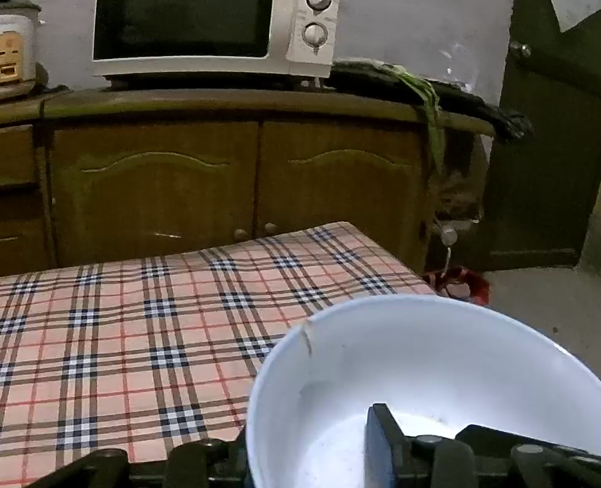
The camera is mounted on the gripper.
### What's the camera depth reading for the point at x=567, y=167?
A: 17.5cm
B: 37.9cm
C: 177.3cm
D: 81.9cm
C

### For the wooden cabinet at x=153, y=185 and the plaid-covered table at x=48, y=339, how much farther from the camera is the first?
A: 136.4cm
B: 63.7cm
C: 292.2cm
D: 29.7cm
D

### Can you measure the wooden cabinet at x=153, y=185 to the microwave at x=214, y=13?
A: 33.3cm
B: 22.9cm
A

### Which sits further from the lens, the white bowl at x=448, y=364 or the point at x=189, y=486?
A: the point at x=189, y=486
B: the white bowl at x=448, y=364
B

